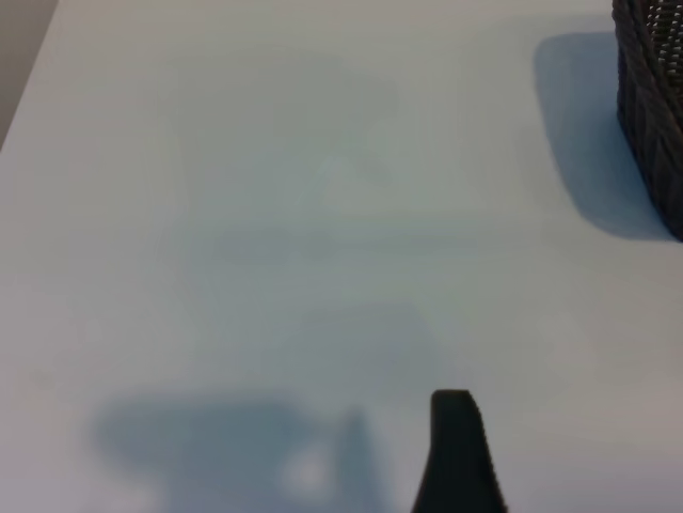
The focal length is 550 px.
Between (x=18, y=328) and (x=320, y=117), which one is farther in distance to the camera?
(x=320, y=117)

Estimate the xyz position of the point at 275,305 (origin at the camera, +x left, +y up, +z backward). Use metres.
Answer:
(0.036, -0.031, -0.272)

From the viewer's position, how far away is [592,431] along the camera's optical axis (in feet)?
0.773

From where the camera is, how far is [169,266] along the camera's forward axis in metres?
0.285

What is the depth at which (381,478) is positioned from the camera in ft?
0.744

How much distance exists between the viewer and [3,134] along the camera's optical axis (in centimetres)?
38.9

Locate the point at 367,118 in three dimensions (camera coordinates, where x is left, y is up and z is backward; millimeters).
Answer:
(-12, 77, -343)

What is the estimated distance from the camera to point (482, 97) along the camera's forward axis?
13.85 inches

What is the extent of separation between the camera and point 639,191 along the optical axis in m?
0.309

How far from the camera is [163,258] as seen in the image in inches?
11.33

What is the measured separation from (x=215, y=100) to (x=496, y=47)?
194mm

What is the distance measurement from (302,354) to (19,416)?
12.5cm

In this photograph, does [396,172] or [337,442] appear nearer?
[337,442]

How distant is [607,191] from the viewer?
0.309 meters

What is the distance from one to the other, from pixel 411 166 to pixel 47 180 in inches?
8.23

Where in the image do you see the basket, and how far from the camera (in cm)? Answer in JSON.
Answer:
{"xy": [650, 107], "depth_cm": 27.5}

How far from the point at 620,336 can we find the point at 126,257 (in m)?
0.248
